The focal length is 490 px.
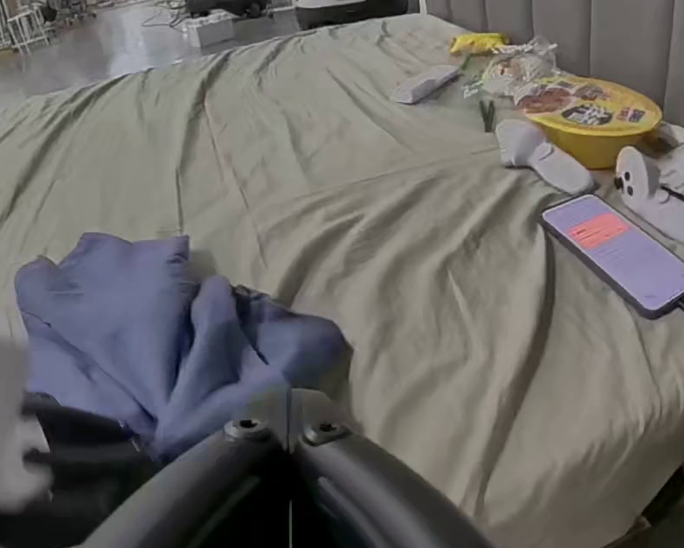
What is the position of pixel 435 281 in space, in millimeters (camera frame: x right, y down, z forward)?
(80, 7, 419)

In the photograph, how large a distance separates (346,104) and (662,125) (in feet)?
1.54

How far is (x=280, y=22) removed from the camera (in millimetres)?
3466

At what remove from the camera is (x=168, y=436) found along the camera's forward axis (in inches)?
11.82

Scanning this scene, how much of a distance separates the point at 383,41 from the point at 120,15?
548.6cm

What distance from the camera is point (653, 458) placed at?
299mm

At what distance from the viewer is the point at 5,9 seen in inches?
175.35

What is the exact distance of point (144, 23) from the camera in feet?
14.50

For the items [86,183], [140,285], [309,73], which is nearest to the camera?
[140,285]

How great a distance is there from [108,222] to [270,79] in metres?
0.48

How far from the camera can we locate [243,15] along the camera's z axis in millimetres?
3614

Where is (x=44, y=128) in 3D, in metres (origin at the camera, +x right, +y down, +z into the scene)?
(-0.579, -0.267, 0.805)

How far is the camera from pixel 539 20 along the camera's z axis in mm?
752

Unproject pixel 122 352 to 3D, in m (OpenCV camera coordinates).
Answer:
(-0.171, 0.067, 0.362)

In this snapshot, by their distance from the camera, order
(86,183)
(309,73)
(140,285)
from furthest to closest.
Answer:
1. (309,73)
2. (86,183)
3. (140,285)

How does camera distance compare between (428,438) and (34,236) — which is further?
(34,236)

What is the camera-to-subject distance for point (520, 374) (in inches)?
13.27

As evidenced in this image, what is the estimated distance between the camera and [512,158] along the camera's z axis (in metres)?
0.54

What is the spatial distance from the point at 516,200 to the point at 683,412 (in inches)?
10.84

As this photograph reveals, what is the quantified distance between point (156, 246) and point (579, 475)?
1.321 ft

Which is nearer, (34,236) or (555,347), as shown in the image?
(555,347)

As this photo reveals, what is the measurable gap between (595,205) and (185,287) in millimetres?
402

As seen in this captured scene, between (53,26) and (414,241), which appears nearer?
(414,241)
